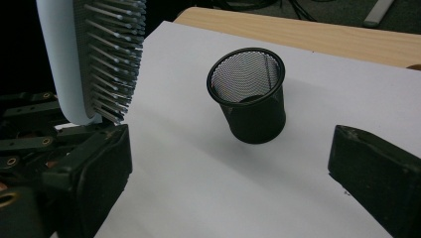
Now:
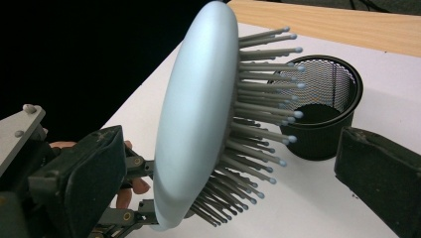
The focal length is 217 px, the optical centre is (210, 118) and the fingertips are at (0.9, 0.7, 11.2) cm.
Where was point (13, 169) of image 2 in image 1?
out of view
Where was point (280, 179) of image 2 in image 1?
[220, 160]
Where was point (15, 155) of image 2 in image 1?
out of view
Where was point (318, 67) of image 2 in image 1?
[253, 59]
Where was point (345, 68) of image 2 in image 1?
[272, 58]
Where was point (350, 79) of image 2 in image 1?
[277, 66]
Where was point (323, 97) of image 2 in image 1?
[262, 89]
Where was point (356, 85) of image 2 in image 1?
[280, 70]
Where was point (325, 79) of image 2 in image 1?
[261, 71]
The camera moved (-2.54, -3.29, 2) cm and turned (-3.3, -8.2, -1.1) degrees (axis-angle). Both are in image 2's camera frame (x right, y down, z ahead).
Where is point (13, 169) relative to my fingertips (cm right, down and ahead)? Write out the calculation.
Match in image 1: out of view, so can't triangulate
Depth by eye ~ 13.1 cm
Right of the camera = (x - centre x) * depth / focal length = (13 - 210) * 13.1 / 217 = -11.9 cm
Down from the camera = (y - centre y) * depth / focal length = (169 - 118) * 13.1 / 217 = 3.1 cm
Offset = (right, down, depth) - fingertips = (-11.9, 3.1, 13.1) - (0.9, 0.7, 11.2) = (-12.8, 2.4, 1.9) cm
Between the fingers? no
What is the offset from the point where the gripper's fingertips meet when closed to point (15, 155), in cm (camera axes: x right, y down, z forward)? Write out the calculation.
Match in image 1: out of view, so can't triangulate
Depth by eye ~ 12.6 cm
Right of the camera = (x - centre x) * depth / focal length = (15 - 210) * 12.6 / 217 = -11.3 cm
Down from the camera = (y - centre y) * depth / focal length = (155 - 118) * 12.6 / 217 = 2.1 cm
Offset = (right, down, depth) - fingertips = (-11.3, 2.1, 12.6) - (0.9, 0.7, 11.2) = (-12.2, 1.4, 1.4) cm
Between the fingers? no
